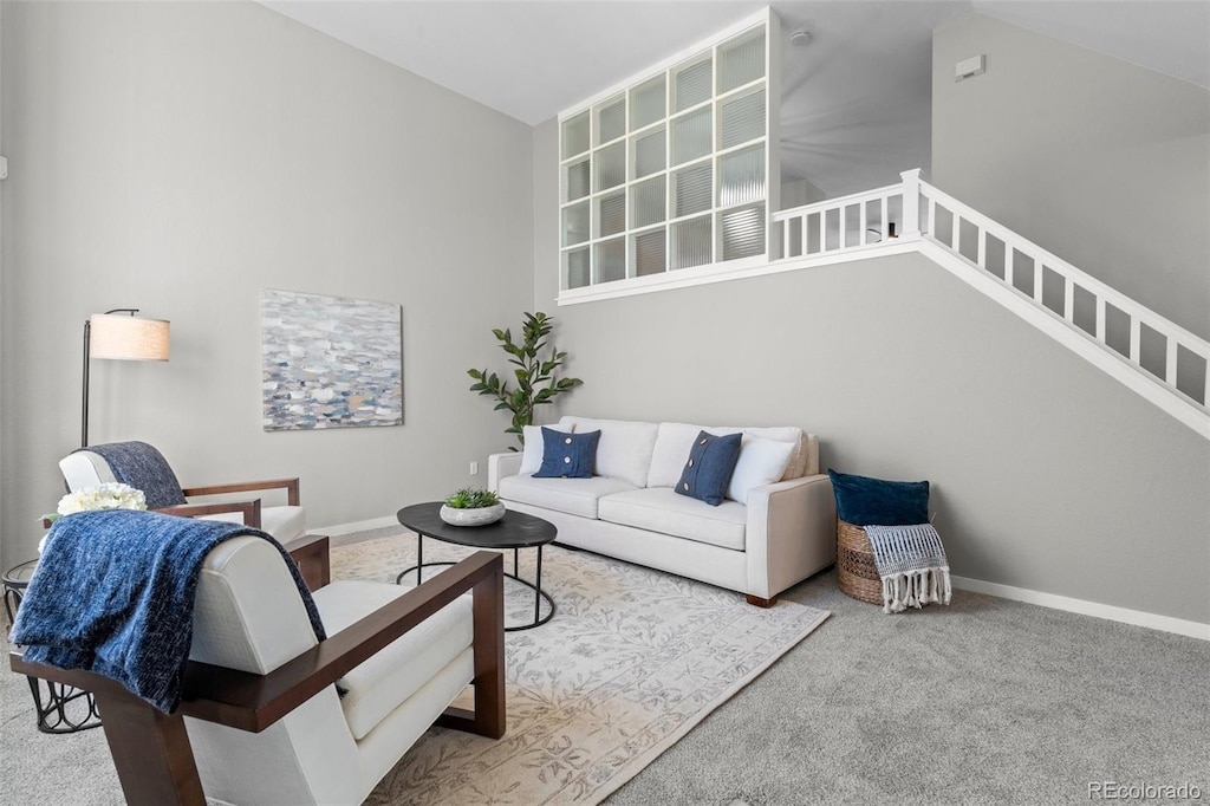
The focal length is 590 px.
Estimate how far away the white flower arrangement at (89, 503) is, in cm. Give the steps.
Edge pixels: (39, 544), (146, 499)
Real size ≈ 31.7 cm
Size in pixels = √((146 − 39)² + (544 − 499)²) = 116 px
Distance = focal length × real size / size in pixels = 590 × 31.7 / 116 = 161.2 cm
